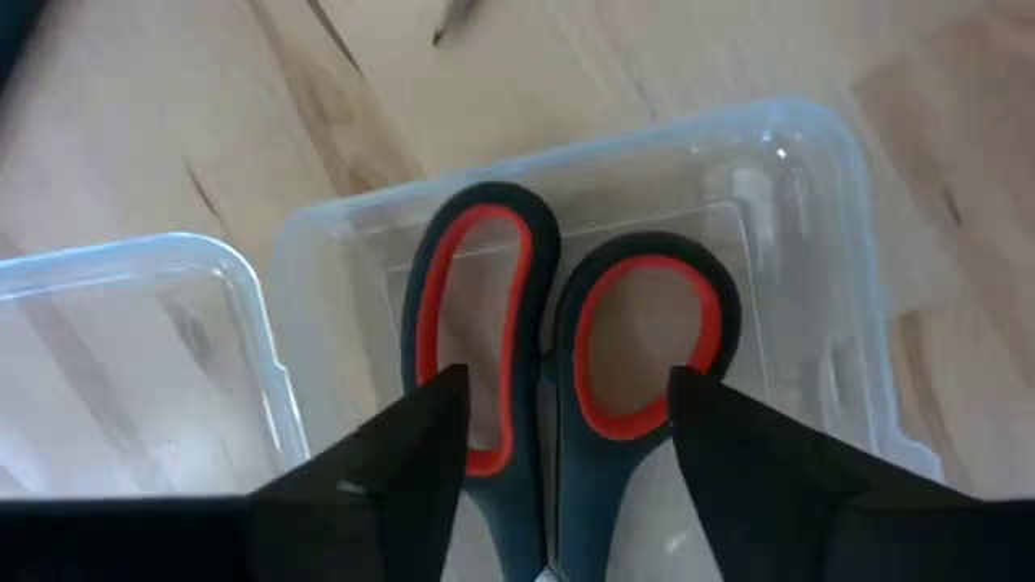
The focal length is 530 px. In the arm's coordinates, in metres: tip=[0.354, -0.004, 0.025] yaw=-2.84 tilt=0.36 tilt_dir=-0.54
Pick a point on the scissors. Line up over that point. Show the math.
Scissors: pixel (557, 380)
Going straight down, the gripper lands at: (574, 381)
Offset right in the picture ~ -0.004 m
Offset up in the picture ~ -0.001 m
Picture right, in the arm's axes = (cos(yaw), sin(yaw)) = (cos(-2.84), sin(-2.84)) = (-0.955, -0.297)
Picture up, in the arm's axes = (-sin(yaw), cos(yaw)) = (0.297, -0.955)
Move = offset right * picture right + offset up * picture up = -0.004 * (-0.955, -0.297) + (-0.001) * (0.297, -0.955) = (0.004, 0.002) m
New position = tip + move = (0.354, -0.004) + (0.004, 0.002) = (0.358, -0.002) m
Length of the move = sqrt(0.004**2 + 0.002**2) = 0.004 m
Lined up before the move (within 0.02 m)? 0.004 < 0.02, so yes
